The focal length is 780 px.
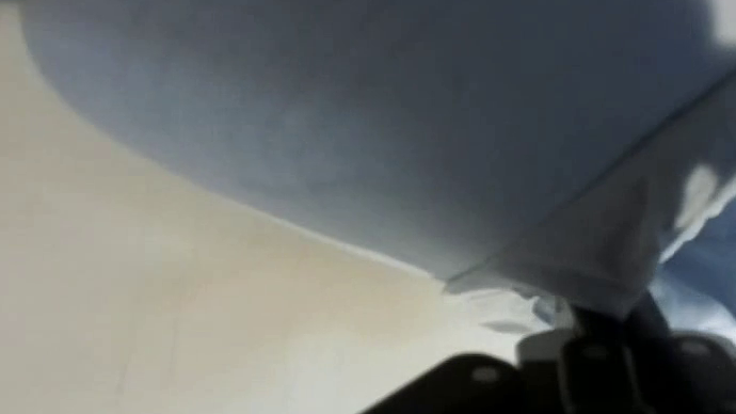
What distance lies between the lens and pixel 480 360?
12.0cm

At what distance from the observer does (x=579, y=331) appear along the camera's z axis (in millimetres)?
134

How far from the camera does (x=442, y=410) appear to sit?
0.109 m

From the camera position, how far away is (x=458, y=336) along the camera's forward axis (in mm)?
251

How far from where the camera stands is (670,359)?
12.0cm

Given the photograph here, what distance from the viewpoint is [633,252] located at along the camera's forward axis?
12.6 centimetres

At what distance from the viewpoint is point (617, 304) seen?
0.429ft
